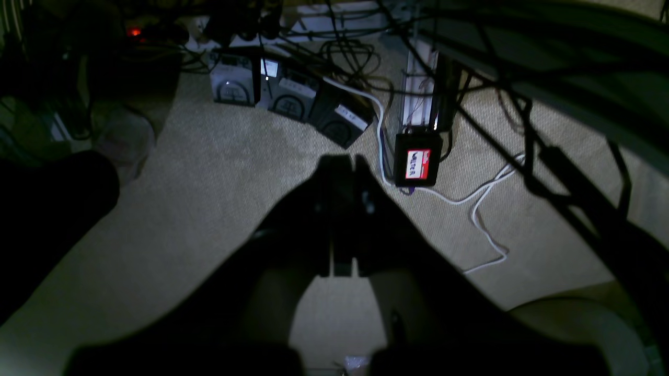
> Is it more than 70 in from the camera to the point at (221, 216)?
Nope
